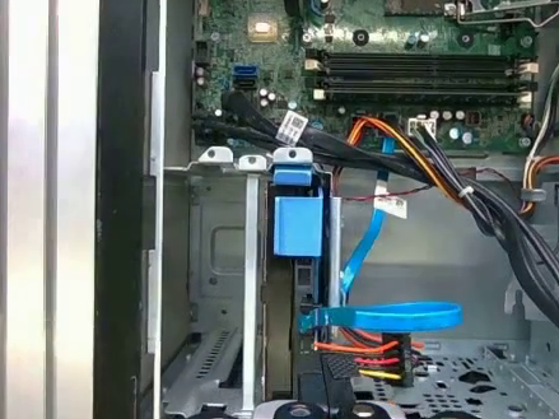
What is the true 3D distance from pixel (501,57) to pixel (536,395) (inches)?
Approx. 8.7 in.

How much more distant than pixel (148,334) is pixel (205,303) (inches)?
Approx. 6.5 in.

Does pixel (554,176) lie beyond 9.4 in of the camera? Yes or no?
Yes.

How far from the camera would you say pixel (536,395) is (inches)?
Approx. 11.5 in.

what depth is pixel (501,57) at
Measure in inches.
Approx. 13.6 in.

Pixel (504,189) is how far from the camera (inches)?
Approx. 14.2 in.

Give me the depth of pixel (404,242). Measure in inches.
Approx. 14.9 in.

